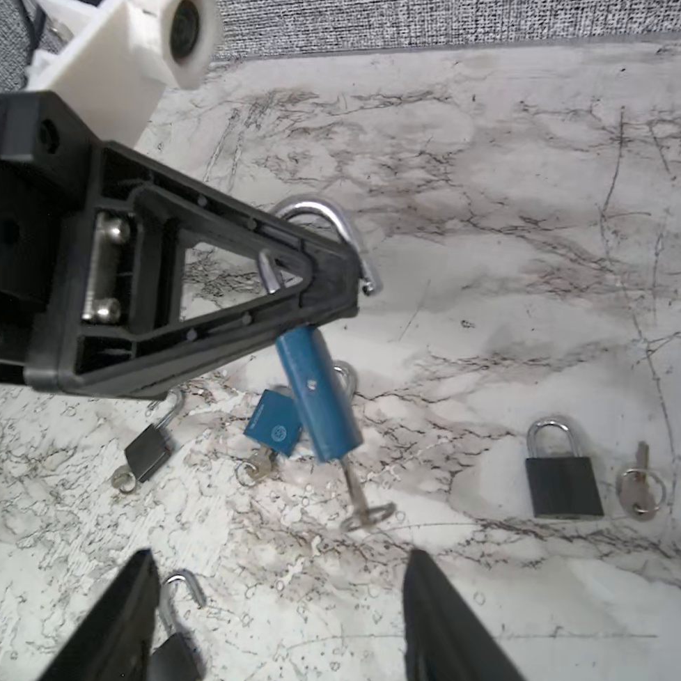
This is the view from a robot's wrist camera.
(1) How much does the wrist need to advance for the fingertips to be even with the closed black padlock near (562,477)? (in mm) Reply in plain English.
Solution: Along the gripper's pointing direction, the closed black padlock near (562,477) lies ahead of the fingertips by 120 mm.
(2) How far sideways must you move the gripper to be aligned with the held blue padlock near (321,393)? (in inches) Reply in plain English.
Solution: Relative to the jaws, the side-to-side position of the held blue padlock near (321,393) is 0.5 in to the right.
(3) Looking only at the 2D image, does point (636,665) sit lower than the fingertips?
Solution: Yes.
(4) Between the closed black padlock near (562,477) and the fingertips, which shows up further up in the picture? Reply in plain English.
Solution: The closed black padlock near (562,477) is further up in the picture.
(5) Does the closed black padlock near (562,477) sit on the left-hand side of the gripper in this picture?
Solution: no
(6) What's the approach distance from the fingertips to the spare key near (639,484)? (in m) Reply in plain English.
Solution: Along the gripper's pointing direction, the spare key near (639,484) lies ahead of the fingertips by 0.112 m.
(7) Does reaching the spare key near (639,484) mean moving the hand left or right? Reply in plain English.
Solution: For alignment with the spare key near (639,484), the direction of travel is right.
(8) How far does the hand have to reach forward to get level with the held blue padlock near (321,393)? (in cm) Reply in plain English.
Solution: The fingertips would draw level with the held blue padlock near (321,393) after a forward move of 4.1 cm.
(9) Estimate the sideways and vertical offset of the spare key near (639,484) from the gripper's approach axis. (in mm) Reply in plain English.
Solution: In the tool frame, pointing the fingers straight at the spare key near (639,484) calls for a shift of 186 mm to the right and 95 mm down.
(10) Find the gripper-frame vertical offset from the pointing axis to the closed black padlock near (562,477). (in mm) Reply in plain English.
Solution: For the arm to point straight at the closed black padlock near (562,477), its up/down shift in the tool frame is 98 mm down.
